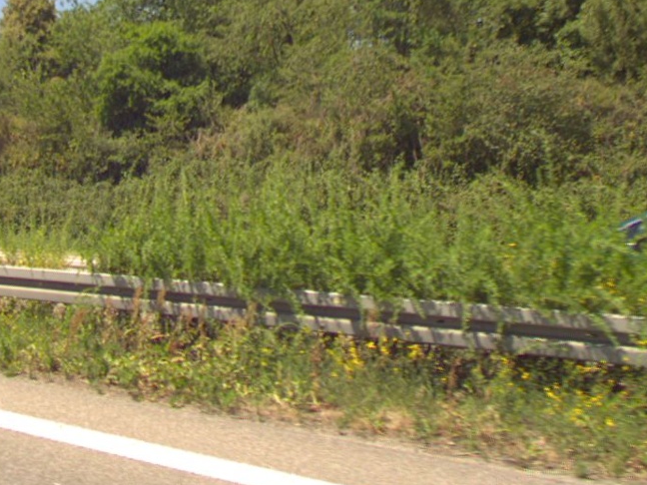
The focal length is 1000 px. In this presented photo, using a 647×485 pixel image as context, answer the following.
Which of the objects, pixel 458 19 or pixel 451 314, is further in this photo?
pixel 458 19

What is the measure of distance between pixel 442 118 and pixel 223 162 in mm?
8623

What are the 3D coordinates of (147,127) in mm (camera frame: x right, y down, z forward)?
(-7061, -4506, 39554)

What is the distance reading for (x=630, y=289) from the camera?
683cm

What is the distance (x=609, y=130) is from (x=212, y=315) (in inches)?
949

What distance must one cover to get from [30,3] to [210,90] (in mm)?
23112

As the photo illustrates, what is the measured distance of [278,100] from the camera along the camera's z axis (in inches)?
1372

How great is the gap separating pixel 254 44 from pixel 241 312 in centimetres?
3239

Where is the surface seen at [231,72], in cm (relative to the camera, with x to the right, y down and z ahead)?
(-432, -772, 4628)

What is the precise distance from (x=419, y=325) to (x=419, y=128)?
2634 centimetres

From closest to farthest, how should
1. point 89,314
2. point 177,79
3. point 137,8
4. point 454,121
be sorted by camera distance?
point 89,314, point 454,121, point 177,79, point 137,8

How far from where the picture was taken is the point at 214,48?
133 ft

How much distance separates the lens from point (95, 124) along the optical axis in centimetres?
3944

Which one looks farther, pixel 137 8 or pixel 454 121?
pixel 137 8

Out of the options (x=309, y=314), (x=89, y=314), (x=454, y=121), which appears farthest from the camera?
(x=454, y=121)

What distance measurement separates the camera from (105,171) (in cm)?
3875

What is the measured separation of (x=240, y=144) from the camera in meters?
35.9

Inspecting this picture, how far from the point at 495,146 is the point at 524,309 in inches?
985

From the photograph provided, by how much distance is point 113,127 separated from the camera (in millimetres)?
39883

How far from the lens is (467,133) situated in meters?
31.6

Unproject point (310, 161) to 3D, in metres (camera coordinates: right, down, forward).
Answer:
(-0.55, -2.75, 35.11)

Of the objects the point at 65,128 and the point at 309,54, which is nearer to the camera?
the point at 309,54

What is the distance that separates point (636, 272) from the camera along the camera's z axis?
6.88m
